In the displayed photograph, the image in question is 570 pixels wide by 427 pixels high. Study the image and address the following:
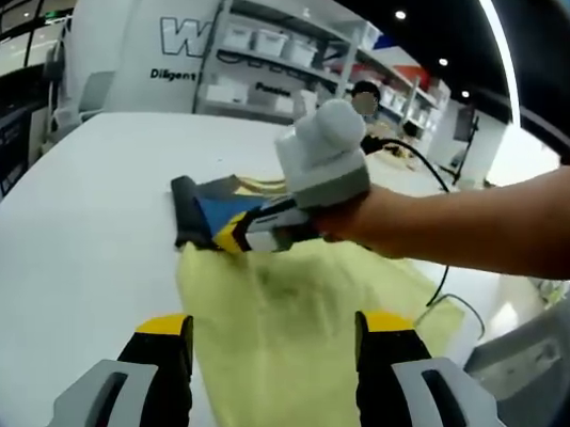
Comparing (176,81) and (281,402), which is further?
(176,81)

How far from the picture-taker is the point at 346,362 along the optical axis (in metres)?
0.176

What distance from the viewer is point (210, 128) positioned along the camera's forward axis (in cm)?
74.2

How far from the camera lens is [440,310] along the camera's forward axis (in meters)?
0.263

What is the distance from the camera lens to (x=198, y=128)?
2.305 feet

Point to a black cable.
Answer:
(442,277)

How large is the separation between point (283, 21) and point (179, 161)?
2.517 metres

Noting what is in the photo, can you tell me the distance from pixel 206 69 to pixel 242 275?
83.84 inches

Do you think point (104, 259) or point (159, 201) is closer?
point (104, 259)

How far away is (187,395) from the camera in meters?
0.064

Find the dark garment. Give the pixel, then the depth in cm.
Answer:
(202,207), 29.0 cm

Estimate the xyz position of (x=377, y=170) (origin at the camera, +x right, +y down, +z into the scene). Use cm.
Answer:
(39.4, -18.3, 89.9)

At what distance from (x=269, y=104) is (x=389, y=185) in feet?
7.769

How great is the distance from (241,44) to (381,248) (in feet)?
7.274

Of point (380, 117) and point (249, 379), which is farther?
point (380, 117)

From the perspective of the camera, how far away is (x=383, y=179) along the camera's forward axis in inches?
31.04

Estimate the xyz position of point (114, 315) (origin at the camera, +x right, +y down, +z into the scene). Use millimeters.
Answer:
(-152, 93, 147)

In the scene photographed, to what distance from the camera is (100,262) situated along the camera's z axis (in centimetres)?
18.5

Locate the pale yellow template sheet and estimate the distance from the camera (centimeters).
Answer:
(282,330), 19.3 centimeters

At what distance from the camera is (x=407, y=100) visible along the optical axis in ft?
9.862
